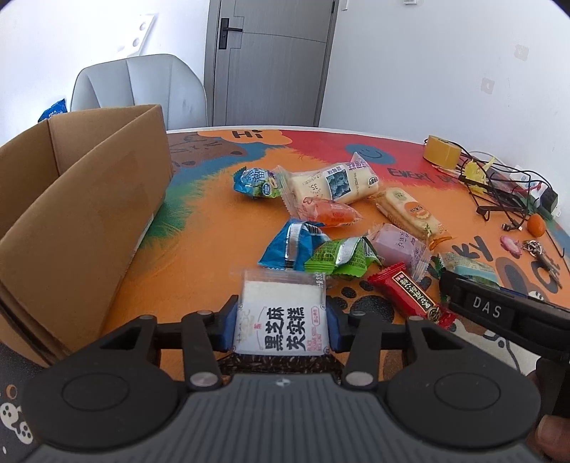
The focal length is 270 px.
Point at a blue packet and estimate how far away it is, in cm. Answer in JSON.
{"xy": [298, 240], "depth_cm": 17.4}
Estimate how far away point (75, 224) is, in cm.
9.9
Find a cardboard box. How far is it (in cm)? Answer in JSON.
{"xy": [86, 179], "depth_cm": 10.5}
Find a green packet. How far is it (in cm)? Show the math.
Pixel: (347, 256)
Edges: (342, 239), (342, 274)
Size in pixels = 274 - 239 = 35 px
True size ≈ 2.2 cm
Depth = focal length · true size / size in pixels = 270 · 2.2 / 35 = 17.0 cm
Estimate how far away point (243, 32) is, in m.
1.324
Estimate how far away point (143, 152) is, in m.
0.168
